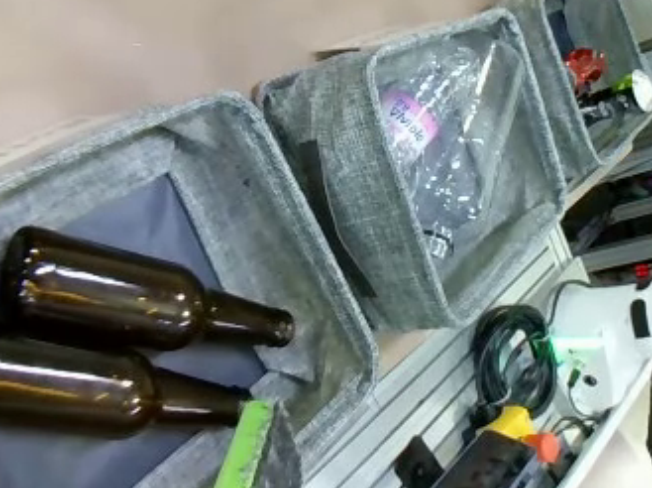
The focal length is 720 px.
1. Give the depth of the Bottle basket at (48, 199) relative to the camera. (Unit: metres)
Around 0.410 metres.
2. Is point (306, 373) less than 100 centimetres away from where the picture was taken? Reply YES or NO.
YES.
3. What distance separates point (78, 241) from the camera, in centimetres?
Around 39.2 centimetres.
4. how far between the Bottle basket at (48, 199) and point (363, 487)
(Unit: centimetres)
Around 47.8 centimetres.
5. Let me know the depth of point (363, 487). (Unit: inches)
Around 29.1 inches.
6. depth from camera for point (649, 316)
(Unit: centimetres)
Around 91.6 centimetres.
